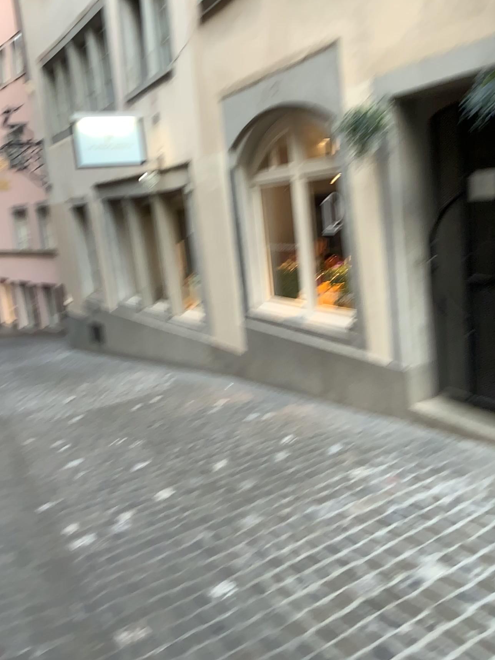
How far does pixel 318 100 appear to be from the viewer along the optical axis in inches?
179

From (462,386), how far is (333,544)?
69.8 inches

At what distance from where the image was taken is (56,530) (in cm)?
349

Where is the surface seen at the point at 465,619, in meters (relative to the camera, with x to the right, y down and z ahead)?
(0.77, 1.02, 2.18)

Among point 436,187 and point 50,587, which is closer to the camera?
point 50,587

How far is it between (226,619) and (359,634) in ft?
1.74

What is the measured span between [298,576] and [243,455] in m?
1.57

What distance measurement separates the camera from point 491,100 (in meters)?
3.31

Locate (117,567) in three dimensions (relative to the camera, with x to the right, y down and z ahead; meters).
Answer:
(-0.63, 1.14, 2.97)

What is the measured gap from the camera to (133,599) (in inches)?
106

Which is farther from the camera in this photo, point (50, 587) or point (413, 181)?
point (413, 181)

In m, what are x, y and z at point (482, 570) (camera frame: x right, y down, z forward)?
(0.92, 0.94, 2.42)

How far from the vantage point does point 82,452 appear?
15.7 feet

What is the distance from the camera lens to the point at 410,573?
2.49 metres

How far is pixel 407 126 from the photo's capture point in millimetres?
3905

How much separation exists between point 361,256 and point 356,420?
1.20m

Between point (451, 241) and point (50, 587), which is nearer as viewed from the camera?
point (50, 587)

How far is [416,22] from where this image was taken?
11.4 ft

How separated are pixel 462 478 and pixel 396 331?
4.10 ft

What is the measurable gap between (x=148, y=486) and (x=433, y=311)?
86.9 inches

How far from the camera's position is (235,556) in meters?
2.88
